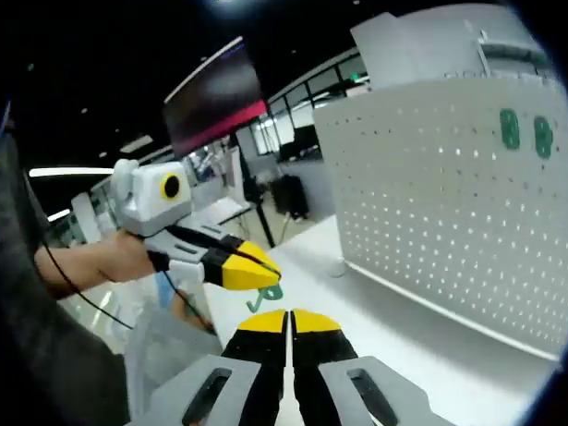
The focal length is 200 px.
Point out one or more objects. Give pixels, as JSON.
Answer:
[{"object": "hook", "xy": [268, 294]}]

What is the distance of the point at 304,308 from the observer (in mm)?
385

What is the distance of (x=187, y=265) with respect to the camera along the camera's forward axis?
14.9cm

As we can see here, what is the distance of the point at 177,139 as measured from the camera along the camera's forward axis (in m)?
0.806

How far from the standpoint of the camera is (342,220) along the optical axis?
1.391 ft

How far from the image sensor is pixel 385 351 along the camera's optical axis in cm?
23.0

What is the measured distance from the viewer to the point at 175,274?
14.9cm

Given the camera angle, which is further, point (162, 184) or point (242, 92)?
point (242, 92)

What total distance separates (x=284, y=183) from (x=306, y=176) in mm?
303

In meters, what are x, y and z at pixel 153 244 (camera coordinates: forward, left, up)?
(0.152, 0.122, -0.028)

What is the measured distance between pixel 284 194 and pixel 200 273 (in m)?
2.583

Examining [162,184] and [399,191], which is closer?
[162,184]

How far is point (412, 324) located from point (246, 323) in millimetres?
335

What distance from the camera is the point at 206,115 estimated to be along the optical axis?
26.71 inches

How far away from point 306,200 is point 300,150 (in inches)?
31.07

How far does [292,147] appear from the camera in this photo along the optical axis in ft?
9.348

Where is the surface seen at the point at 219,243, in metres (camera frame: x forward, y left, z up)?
(0.185, 0.064, -0.030)

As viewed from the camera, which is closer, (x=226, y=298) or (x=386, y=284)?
(x=386, y=284)
